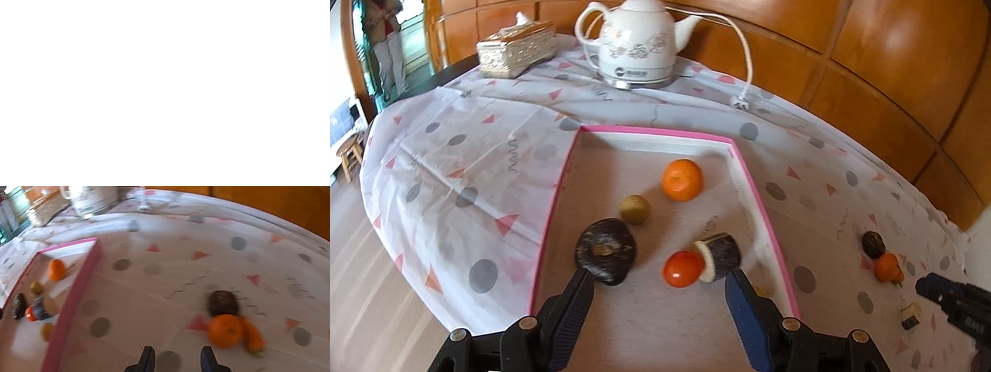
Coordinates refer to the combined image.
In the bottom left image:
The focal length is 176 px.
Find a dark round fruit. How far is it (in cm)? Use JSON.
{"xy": [222, 302], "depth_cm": 21.4}
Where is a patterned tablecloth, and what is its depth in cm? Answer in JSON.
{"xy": [238, 276], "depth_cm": 26.8}
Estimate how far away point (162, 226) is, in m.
0.332
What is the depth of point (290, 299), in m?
0.237
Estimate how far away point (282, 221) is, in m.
0.331
